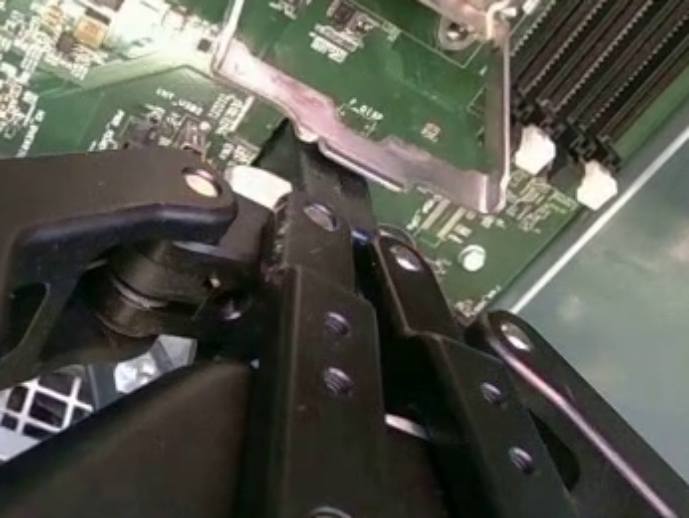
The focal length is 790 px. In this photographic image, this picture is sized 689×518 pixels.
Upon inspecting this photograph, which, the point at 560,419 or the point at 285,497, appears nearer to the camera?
the point at 285,497

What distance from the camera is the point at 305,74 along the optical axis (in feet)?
0.642

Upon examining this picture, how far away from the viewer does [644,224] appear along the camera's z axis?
21.0 cm

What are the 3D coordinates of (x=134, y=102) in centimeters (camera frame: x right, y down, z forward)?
(-5.4, -4.0, 19.6)

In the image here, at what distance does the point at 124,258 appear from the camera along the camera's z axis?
0.107m

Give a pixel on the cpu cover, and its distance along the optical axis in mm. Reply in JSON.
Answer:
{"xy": [365, 72], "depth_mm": 197}

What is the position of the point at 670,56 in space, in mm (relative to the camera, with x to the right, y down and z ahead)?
(79, -49, 199)

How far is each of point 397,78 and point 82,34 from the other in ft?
0.257

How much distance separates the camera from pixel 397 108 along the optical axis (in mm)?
204

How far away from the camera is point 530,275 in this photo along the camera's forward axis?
0.237 m

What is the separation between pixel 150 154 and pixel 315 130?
0.156 feet

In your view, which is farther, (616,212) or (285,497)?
(616,212)

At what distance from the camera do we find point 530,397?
0.116 m

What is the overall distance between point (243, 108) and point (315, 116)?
0.046 m

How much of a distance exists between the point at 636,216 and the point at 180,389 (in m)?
0.164

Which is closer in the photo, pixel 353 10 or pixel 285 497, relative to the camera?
pixel 285 497

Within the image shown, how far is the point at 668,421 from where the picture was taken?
251 mm

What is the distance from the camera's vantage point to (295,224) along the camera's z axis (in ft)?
0.388
